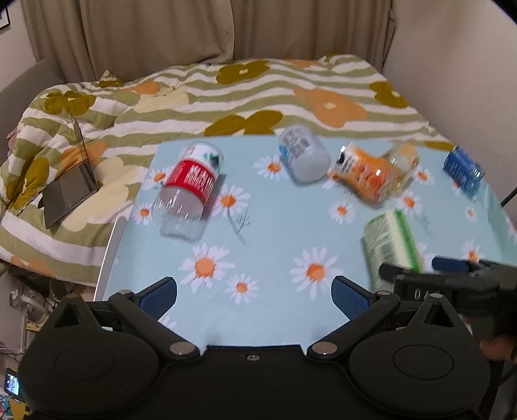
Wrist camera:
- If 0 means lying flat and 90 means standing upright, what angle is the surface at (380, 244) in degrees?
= 76
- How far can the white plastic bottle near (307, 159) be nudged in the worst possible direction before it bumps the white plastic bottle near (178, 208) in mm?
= 88
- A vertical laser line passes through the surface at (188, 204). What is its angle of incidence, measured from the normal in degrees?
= 71
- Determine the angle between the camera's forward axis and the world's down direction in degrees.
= 37
